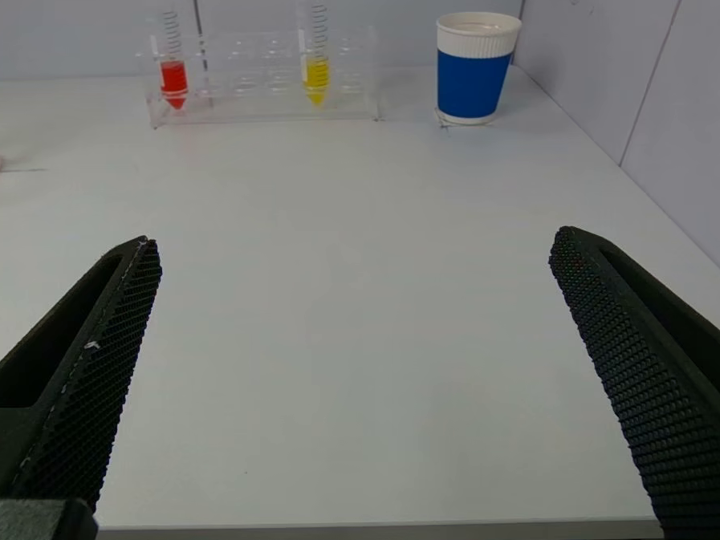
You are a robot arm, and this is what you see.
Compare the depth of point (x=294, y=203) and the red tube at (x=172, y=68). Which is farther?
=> The red tube at (x=172, y=68)
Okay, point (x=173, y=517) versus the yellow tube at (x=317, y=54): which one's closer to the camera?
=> Point (x=173, y=517)
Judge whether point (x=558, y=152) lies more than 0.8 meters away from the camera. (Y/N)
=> N
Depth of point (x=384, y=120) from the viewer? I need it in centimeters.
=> 54.1 centimeters
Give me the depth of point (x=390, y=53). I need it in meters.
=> 0.675 meters
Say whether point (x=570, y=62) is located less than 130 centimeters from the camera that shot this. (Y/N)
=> Y
